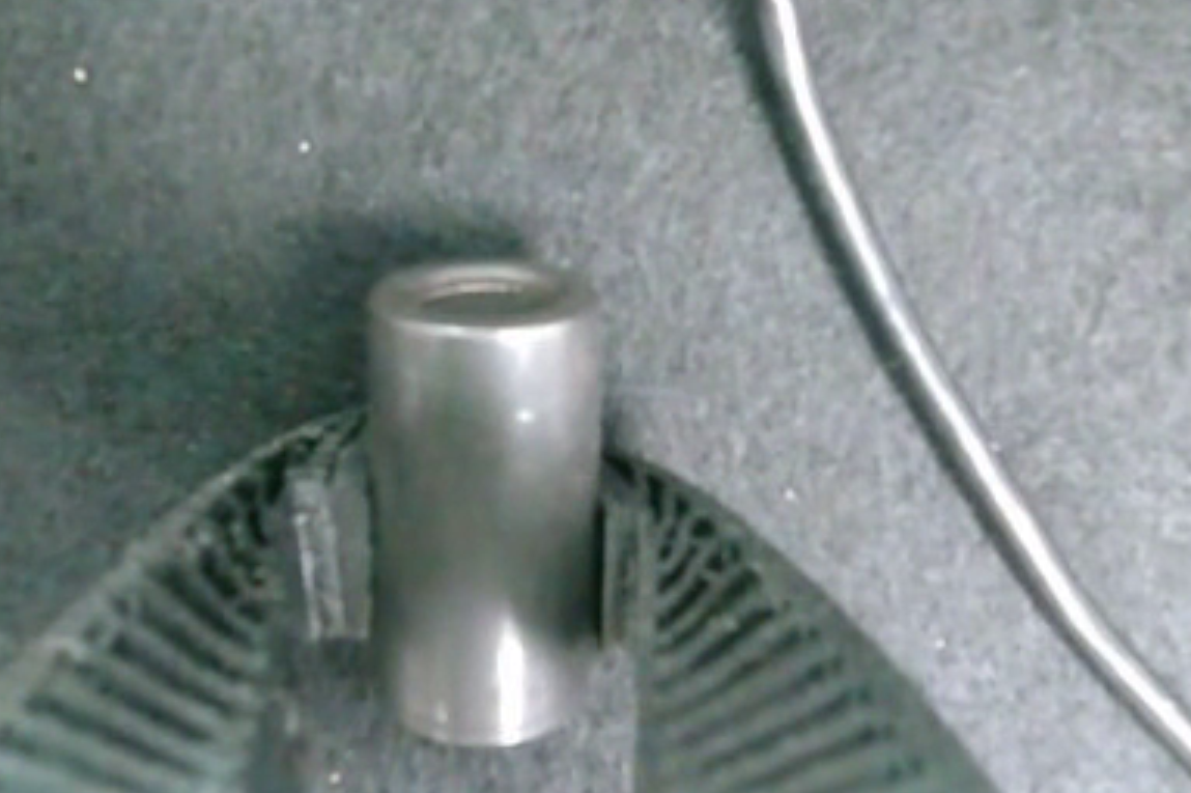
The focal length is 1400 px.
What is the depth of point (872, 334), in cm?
12.5
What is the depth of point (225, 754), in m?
0.09
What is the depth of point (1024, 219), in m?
0.12
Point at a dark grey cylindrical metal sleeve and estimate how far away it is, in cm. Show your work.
Pixel: (483, 499)
Endpoints: (483, 262), (483, 744)
Size in pixels = 744 - 262 = 482 px
Real size ~ 3.9 cm
Distance = focal length * real size / size in pixels = 1400 * 3.9 / 482 = 11.3 cm
